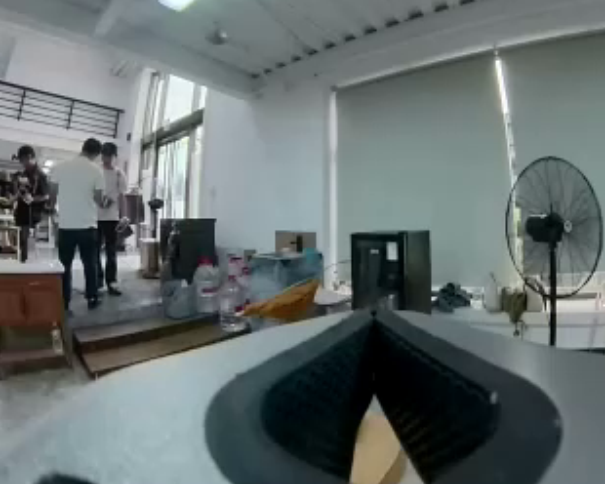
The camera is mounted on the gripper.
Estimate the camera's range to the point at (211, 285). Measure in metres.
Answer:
Close to 3.118 metres.
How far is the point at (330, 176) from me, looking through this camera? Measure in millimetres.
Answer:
It's about 2988 millimetres away.
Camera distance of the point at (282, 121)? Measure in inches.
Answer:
Estimated at 128.9 inches.
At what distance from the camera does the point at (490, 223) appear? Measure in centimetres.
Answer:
Looks like 207.5 centimetres.
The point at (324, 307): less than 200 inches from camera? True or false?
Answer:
True.
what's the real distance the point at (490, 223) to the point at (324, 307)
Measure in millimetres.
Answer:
1727 millimetres
